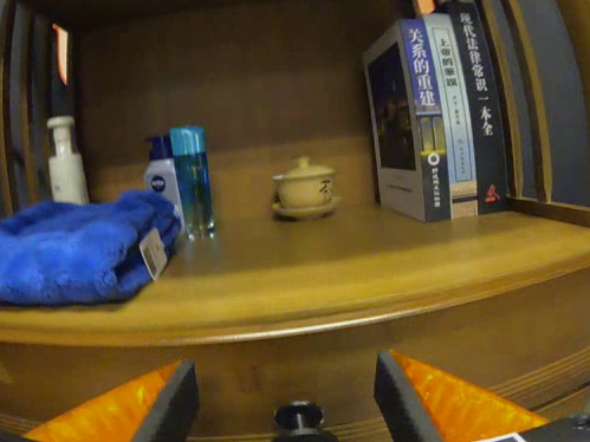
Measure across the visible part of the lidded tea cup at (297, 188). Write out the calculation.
Real size ≈ 7.6 cm
Edges: (274, 188), (335, 188)
Size in the image = 335 − 274 = 61 px
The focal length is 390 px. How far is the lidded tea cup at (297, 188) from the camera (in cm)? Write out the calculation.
Distance = focal length × real size ÷ size in the image = 390 × 7.6 ÷ 61 = 48.6 cm
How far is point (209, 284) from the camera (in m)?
0.270
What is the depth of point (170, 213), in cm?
36.6
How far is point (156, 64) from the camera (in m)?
0.536
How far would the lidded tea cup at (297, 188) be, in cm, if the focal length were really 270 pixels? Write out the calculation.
Distance = focal length × real size ÷ size in the image = 270 × 7.6 ÷ 61 = 33.6 cm
